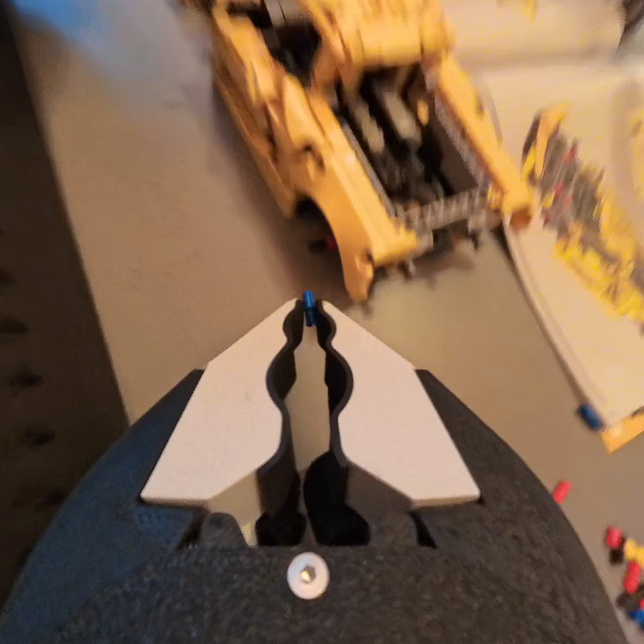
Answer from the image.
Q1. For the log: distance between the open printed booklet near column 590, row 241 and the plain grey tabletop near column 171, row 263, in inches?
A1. 11.2 in

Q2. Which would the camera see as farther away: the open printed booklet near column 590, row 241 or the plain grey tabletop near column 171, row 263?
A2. the open printed booklet

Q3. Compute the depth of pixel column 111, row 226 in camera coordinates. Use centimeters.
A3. 17.0 cm

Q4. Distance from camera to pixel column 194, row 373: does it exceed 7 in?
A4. no

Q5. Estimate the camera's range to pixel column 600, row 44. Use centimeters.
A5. 29.5 cm

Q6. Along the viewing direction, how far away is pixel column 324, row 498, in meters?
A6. 0.154 m

